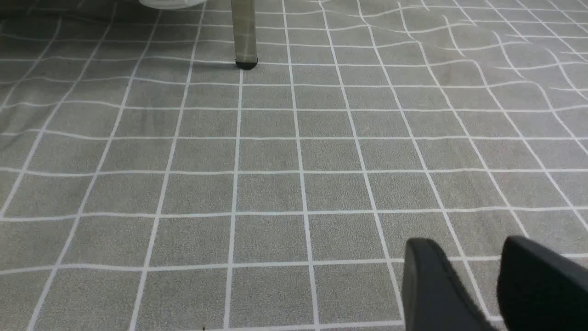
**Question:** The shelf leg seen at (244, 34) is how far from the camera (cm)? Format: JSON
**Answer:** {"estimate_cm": 39.2}

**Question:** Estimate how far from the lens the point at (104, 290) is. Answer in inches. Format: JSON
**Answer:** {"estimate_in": 9.3}

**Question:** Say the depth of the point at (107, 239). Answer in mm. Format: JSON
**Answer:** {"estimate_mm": 262}

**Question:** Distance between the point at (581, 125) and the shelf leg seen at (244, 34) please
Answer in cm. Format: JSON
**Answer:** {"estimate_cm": 32.0}

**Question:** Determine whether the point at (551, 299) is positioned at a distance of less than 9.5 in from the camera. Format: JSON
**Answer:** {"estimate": true}

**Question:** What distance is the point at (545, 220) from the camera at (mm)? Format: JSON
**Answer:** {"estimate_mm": 294}

